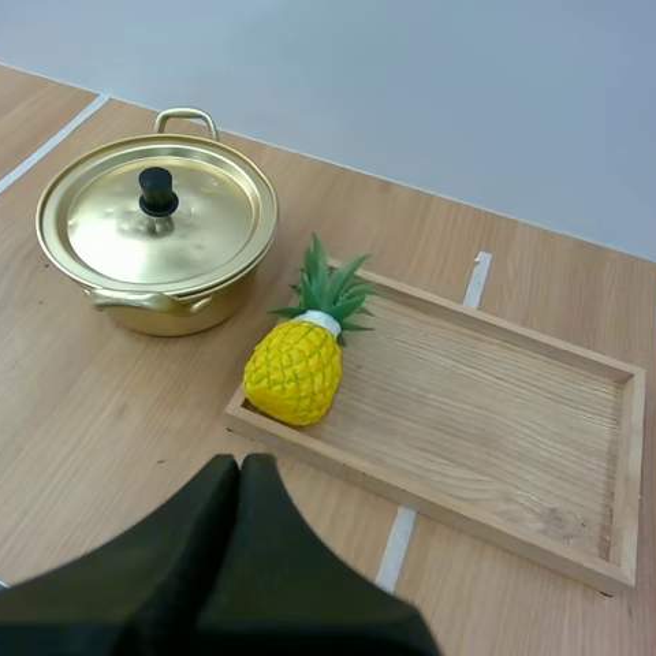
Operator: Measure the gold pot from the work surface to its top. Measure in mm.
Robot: Roughly 102 millimeters.
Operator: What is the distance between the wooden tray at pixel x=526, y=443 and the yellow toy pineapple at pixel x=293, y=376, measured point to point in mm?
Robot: Roughly 172 millimeters.
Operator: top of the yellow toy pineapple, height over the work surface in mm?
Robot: Roughly 67 millimeters.
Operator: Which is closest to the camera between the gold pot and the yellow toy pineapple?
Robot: The yellow toy pineapple.
